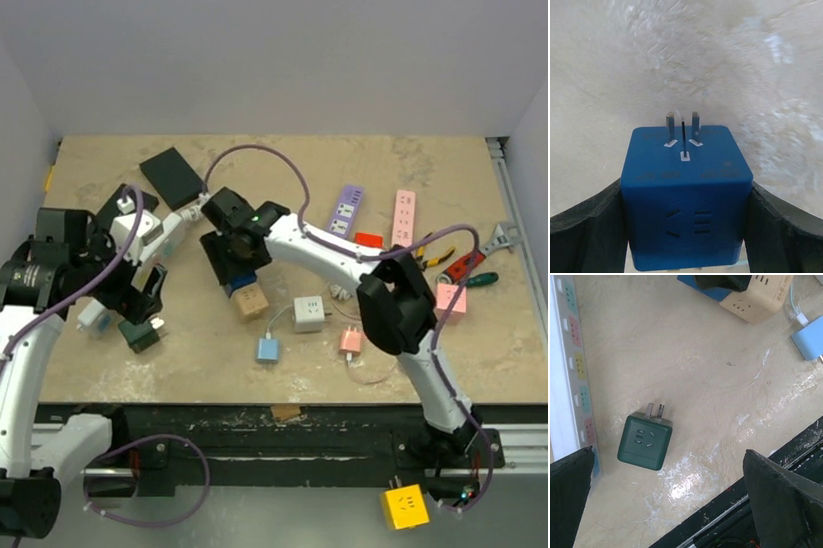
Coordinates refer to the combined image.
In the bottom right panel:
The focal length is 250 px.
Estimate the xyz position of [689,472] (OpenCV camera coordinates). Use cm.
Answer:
(0.4, 8.8, 35.3)

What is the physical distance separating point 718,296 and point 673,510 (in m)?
0.295

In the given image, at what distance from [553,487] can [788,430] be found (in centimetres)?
32.5

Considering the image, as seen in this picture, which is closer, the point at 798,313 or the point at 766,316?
the point at 766,316

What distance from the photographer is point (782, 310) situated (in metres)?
0.335

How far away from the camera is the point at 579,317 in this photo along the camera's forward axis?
32.5 centimetres

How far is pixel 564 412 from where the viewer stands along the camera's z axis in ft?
0.848

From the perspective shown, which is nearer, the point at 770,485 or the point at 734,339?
the point at 770,485

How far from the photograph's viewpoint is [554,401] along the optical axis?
25.7 cm

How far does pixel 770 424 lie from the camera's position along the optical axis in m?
0.351

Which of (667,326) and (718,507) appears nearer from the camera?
(667,326)

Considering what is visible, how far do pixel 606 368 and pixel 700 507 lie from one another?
0.240m

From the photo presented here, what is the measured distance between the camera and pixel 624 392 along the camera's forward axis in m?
0.338

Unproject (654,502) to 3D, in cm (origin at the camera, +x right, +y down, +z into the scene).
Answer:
(-4.6, 13.4, 35.6)

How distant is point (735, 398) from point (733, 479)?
0.118 meters

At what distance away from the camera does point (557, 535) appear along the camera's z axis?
0.329ft

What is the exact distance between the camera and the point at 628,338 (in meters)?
0.330
